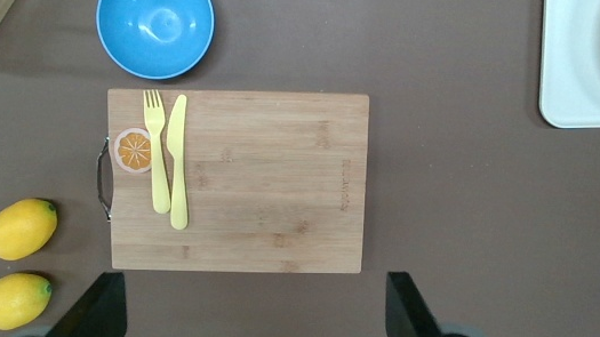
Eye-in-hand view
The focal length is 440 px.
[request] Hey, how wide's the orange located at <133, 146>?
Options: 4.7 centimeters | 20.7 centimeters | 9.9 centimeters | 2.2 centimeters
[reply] 4.7 centimeters
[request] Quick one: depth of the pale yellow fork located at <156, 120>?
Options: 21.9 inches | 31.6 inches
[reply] 21.9 inches
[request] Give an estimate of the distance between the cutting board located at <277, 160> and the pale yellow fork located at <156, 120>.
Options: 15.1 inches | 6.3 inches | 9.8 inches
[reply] 6.3 inches
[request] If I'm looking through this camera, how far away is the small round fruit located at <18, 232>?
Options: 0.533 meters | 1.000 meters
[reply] 0.533 meters
